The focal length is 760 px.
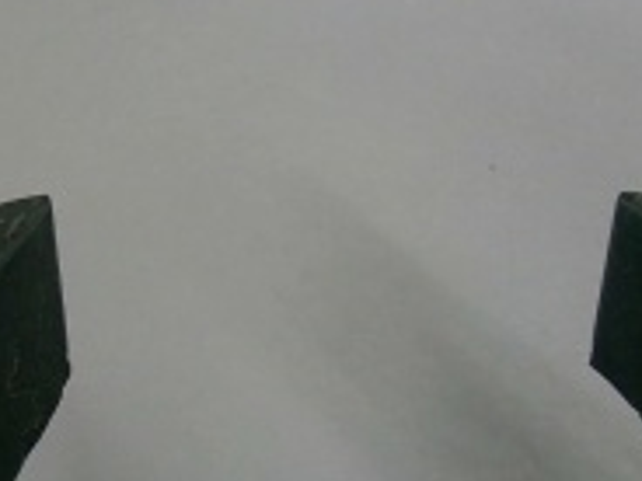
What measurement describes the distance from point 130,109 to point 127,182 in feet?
0.08

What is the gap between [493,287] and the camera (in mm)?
156

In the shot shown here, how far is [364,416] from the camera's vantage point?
0.15m

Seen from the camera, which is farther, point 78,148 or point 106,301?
point 78,148

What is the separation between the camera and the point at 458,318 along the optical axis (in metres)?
0.15

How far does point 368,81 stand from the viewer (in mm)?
191

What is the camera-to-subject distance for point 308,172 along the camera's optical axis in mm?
181

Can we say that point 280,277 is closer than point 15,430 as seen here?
No

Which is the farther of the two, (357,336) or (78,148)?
(78,148)

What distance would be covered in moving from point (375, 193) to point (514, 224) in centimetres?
3.2

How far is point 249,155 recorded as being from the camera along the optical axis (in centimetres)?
18.8

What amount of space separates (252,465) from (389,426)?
28 millimetres

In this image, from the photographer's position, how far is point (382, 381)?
152 mm

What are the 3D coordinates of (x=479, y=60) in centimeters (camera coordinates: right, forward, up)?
(3.8, 18.6, 4.3)

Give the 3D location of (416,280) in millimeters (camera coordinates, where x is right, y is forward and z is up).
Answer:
(20, 161, -8)

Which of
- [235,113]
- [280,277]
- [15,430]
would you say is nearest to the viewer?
[15,430]

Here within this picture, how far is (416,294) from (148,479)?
2.65 inches

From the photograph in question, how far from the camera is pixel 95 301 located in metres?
0.18

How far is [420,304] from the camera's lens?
0.16m

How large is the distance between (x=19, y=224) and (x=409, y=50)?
0.408 feet

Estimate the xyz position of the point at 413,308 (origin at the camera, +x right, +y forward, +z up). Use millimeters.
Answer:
(19, 158, -14)

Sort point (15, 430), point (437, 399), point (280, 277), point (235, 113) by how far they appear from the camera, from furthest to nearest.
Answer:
point (235, 113) > point (280, 277) > point (437, 399) > point (15, 430)
